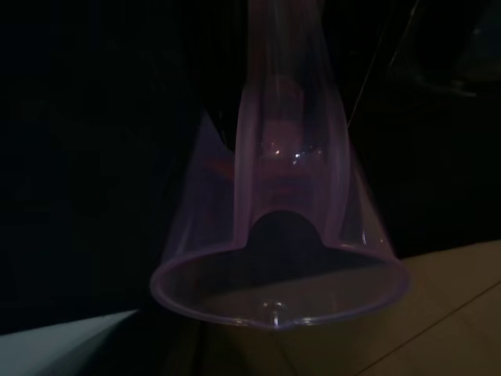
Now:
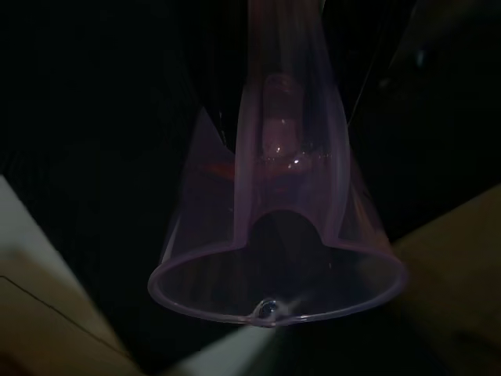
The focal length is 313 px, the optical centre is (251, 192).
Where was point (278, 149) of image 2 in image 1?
moved
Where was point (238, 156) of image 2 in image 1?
on the gripper
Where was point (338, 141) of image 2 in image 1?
on the gripper
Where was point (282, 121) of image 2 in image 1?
moved
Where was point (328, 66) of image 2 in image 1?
on the gripper
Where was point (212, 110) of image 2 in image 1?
on the gripper
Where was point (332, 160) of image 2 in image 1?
on the gripper
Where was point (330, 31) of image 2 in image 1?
on the gripper
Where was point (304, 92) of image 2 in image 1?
on the gripper
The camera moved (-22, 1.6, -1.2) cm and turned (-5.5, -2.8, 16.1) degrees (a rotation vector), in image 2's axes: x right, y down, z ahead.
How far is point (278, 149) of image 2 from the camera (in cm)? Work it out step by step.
In image 1: it moved, so can't triangulate
Depth by eye ≈ 7.7 cm
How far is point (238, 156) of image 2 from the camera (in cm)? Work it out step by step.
In image 1: it moves with the camera, so can't triangulate
Depth by eye ≈ 7.2 cm
